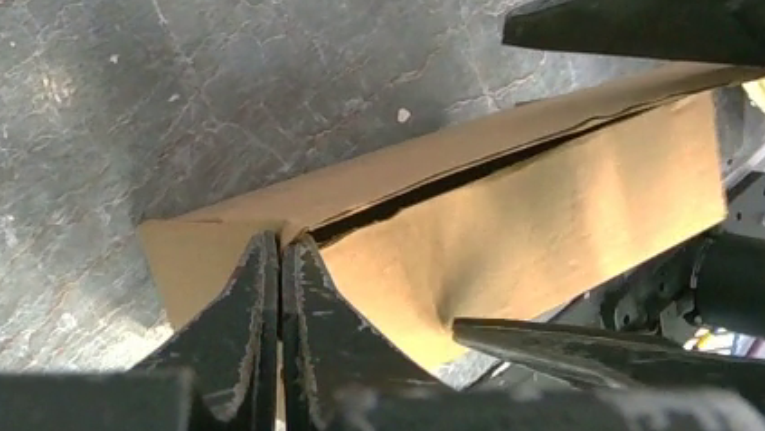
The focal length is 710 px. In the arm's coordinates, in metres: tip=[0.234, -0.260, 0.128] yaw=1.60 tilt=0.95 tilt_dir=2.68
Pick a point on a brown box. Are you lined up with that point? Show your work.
Brown box: pixel (500, 214)
Going straight down, the gripper lands at: (99, 198)
Error right in the image ≈ 0.073 m
Error up in the image ≈ 0.001 m
Image right, in the arm's axes = (cos(yaw), sin(yaw)) = (cos(1.60), sin(1.60)) = (-0.029, 1.000)
Image up, in the arm's axes = (-sin(yaw), cos(yaw)) = (-1.000, -0.029)
Move = error right · image right + error up · image up = 0.073 · (-0.029, 1.000) + 0.001 · (-1.000, -0.029) = (-0.003, 0.073) m
Goal = tip + move = (0.234, -0.260) + (-0.003, 0.073) = (0.231, -0.187) m
Distance to move = √((-0.003)² + 0.073²) = 0.073 m
Lined up (within 0.02 m)? 0.073 ≥ 0.02, so no
